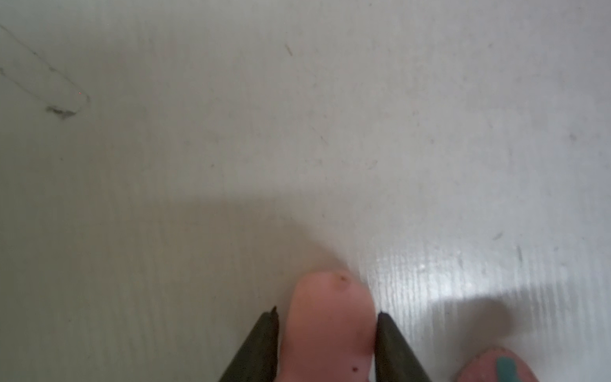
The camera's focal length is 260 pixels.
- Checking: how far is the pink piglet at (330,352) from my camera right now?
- about 8.1 cm
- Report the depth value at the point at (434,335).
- about 10.3 cm
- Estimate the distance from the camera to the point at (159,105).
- about 9.8 cm
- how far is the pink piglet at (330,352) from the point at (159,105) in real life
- about 9.7 cm
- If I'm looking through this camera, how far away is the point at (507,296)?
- about 10.0 cm
